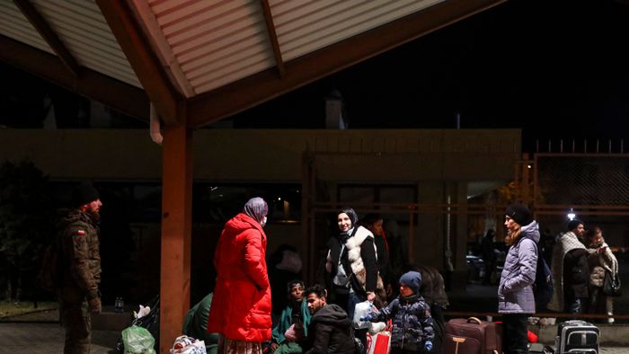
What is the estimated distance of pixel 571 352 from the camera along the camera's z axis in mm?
7715

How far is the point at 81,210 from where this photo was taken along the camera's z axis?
6602 mm

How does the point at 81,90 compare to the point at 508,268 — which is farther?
the point at 81,90

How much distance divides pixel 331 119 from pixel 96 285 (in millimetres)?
11339

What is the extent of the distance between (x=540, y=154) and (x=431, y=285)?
2423mm

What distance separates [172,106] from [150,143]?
352 inches

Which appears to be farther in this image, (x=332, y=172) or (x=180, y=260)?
(x=332, y=172)

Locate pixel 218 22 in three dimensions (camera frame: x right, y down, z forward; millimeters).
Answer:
(-980, -1579, 7230)

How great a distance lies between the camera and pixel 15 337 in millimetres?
9945

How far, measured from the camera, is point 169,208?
830 cm

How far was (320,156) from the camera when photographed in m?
16.2

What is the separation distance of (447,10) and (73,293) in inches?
202

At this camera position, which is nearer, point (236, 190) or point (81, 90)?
point (81, 90)

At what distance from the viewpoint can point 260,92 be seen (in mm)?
8492

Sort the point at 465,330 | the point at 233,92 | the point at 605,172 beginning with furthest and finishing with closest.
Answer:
the point at 605,172
the point at 233,92
the point at 465,330

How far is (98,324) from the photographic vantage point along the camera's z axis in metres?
10.3

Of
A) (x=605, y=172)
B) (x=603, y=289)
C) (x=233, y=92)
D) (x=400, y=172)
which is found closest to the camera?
(x=233, y=92)

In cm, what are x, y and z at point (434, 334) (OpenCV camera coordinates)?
(127, 167, 747)

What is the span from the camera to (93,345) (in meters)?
9.25

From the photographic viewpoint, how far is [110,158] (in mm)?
16719

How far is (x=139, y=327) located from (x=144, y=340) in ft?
0.72

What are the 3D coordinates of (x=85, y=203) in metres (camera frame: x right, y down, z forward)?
(-2.14, 0.25, 6.62)

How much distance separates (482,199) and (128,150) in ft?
65.8
